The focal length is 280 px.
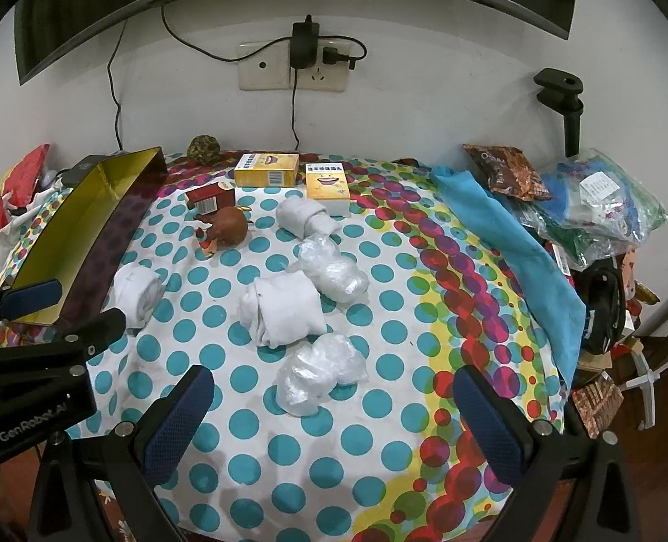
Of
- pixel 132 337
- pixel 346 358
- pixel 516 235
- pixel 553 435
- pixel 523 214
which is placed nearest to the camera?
pixel 553 435

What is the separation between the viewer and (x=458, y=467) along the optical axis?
0.166 metres

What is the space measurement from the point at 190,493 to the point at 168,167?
488mm

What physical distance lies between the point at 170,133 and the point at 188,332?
418 mm

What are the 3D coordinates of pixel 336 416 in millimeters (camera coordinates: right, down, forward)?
(2, 110, 194)

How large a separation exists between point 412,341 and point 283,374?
0.383 ft

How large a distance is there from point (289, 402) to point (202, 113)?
0.478 metres

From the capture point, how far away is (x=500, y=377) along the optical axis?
0.217 meters

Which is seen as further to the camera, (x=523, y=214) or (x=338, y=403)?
(x=523, y=214)

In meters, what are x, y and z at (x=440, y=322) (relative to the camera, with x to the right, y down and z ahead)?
(0.102, 0.048, 0.254)

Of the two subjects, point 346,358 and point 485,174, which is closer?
point 346,358

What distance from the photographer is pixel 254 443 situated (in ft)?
0.575

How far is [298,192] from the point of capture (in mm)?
374

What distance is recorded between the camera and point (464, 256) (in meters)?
0.316

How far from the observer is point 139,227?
32.0 cm

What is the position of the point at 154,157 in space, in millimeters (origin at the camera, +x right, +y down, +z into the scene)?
(-272, -177, 346)

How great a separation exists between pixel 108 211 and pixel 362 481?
488 millimetres

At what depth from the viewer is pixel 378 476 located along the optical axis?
16.4 centimetres

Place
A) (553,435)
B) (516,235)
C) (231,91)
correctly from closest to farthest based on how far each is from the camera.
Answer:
(553,435), (516,235), (231,91)

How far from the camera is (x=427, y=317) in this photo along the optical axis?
257mm

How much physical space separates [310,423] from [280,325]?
78 mm

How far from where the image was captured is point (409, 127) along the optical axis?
0.407 m

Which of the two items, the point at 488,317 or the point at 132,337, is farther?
the point at 488,317
